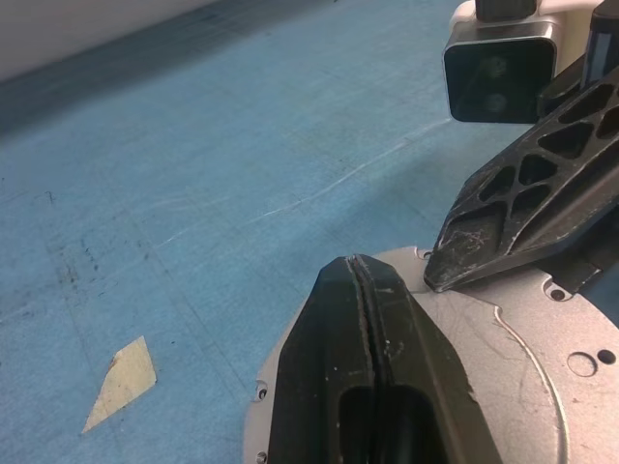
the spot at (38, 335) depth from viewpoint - 6.5 inches
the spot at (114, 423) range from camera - 5.3 inches
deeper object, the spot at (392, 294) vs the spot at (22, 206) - The spot at (22, 206)
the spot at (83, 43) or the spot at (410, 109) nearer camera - The spot at (410, 109)
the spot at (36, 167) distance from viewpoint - 10.3 inches
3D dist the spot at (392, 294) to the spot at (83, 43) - 19.4 inches
